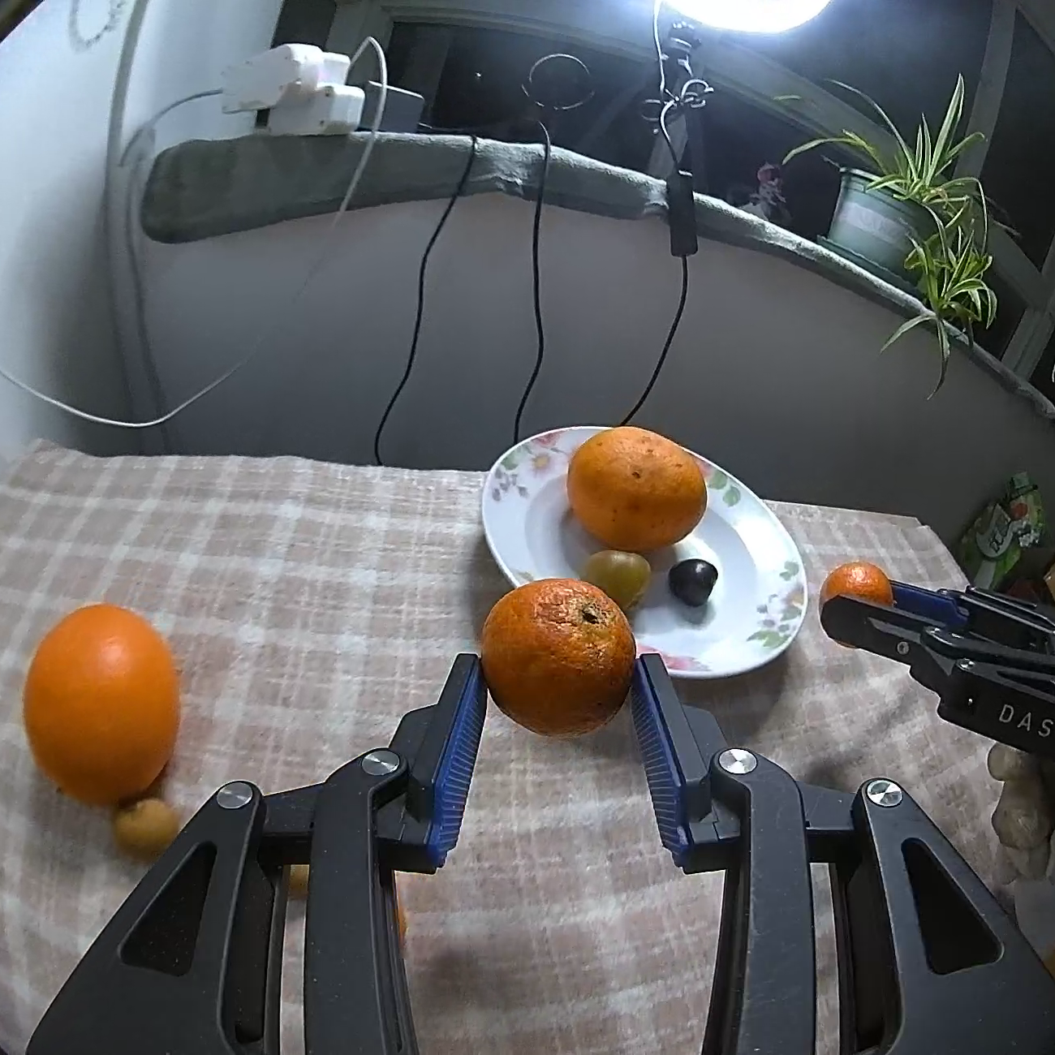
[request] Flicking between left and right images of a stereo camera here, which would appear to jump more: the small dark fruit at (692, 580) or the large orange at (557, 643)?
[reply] the large orange
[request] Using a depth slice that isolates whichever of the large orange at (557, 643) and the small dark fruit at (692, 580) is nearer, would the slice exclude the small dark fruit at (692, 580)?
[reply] yes
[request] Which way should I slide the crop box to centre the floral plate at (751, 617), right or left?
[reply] right
